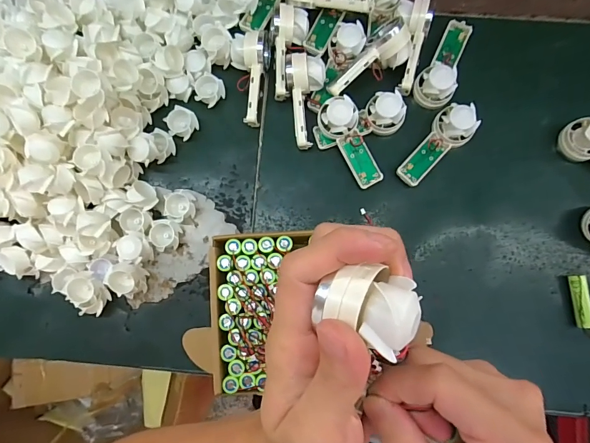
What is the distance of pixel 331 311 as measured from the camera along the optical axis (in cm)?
14.3

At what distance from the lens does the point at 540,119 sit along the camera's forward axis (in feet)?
1.256

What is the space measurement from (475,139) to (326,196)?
16.0 centimetres

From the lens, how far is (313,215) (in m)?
0.377

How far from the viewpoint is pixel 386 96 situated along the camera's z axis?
359mm

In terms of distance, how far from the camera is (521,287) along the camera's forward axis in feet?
1.196

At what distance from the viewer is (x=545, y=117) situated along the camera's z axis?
382 mm

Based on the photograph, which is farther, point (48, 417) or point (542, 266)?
point (48, 417)

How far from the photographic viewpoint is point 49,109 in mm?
323

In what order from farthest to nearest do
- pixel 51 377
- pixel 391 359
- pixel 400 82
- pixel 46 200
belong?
pixel 51 377 → pixel 400 82 → pixel 46 200 → pixel 391 359

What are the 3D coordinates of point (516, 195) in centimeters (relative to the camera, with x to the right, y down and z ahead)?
(22.2, -2.6, 37.3)

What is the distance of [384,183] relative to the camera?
0.371 metres

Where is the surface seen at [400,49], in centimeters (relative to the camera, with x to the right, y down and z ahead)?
(10.0, -16.3, 35.4)

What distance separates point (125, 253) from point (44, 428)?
0.742 m

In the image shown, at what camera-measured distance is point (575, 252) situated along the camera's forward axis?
367mm

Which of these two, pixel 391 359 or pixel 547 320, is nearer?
pixel 391 359

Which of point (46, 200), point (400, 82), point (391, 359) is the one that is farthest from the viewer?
point (400, 82)

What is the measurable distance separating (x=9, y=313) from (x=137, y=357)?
138 millimetres

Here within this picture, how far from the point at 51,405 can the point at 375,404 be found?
0.914 m

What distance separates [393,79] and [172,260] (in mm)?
287

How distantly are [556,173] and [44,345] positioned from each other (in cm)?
54.8

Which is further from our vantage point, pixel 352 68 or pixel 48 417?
pixel 48 417

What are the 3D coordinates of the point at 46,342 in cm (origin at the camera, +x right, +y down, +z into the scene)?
(-25.0, 12.2, 36.4)
